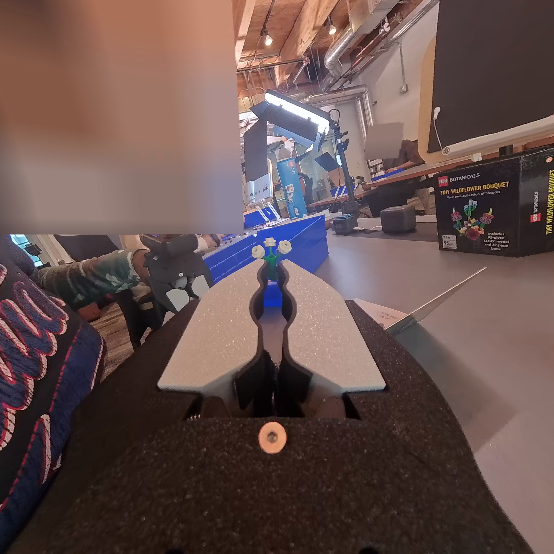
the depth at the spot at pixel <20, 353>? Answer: Around 199 millimeters.
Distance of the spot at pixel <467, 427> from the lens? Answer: Around 154 millimeters.
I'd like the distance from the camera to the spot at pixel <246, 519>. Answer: Around 40 millimeters.
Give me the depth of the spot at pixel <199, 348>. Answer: Around 75 millimeters.
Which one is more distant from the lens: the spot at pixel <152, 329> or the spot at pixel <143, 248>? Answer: The spot at pixel <152, 329>.
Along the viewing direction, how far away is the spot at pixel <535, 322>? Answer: Around 214 millimeters.
